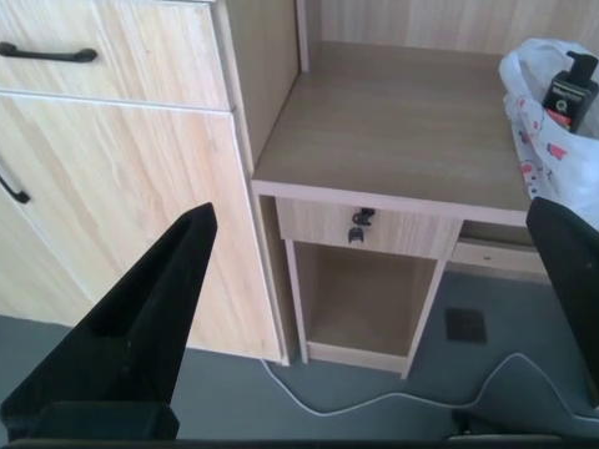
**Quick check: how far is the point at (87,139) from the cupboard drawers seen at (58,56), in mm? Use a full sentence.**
Going straight from the point at (87,139) to the cupboard drawers seen at (58,56) covers 120mm.

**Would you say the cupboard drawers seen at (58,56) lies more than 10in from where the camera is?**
Yes

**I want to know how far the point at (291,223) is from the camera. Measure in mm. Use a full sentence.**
The depth of the point at (291,223) is 614mm.

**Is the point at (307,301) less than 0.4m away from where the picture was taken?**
No

